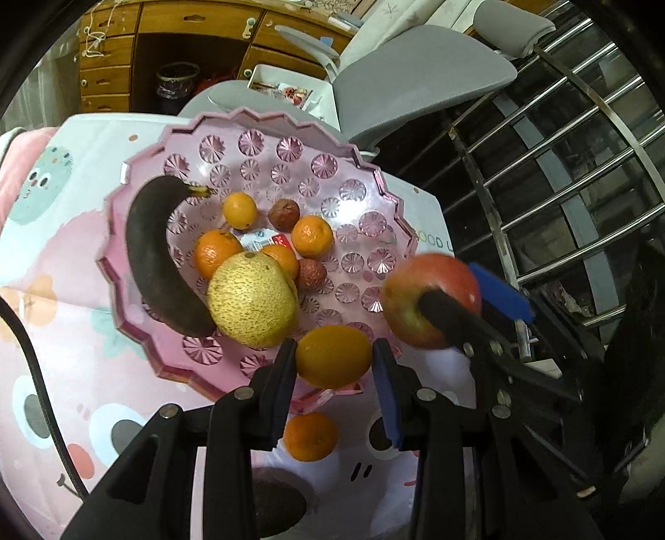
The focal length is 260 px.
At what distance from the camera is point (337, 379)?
0.353 ft

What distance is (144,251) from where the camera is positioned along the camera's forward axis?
0.405ft

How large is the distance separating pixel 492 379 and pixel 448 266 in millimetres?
70

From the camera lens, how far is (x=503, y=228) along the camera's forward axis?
1.422 feet

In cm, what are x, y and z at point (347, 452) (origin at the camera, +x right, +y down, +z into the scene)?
(1.6, 17.0, 21.4)

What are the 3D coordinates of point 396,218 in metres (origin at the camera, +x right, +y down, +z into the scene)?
(0.069, -0.067, 0.259)

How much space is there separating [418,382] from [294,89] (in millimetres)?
806

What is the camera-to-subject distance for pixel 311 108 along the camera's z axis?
0.66 metres

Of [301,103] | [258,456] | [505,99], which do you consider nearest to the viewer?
[258,456]

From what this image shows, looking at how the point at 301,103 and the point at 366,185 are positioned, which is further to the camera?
the point at 301,103

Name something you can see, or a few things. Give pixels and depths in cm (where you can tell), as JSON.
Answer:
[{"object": "blackened banana", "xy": [155, 261], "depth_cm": 12.7}, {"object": "pink cartoon cloth", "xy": [58, 333]}, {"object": "orange-yellow citrus fruit", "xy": [334, 355], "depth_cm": 10.7}, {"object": "pink glass fruit dish", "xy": [266, 149]}, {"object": "dark avocado", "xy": [276, 504]}, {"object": "black cable", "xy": [37, 374]}]

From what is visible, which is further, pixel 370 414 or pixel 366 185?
pixel 366 185

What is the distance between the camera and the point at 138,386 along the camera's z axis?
0.15 metres

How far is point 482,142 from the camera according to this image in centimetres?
48.1

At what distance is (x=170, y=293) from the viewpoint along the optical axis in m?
0.13

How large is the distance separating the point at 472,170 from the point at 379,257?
453 mm

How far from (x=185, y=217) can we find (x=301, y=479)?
0.26 m

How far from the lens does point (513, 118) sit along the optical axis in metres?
0.39
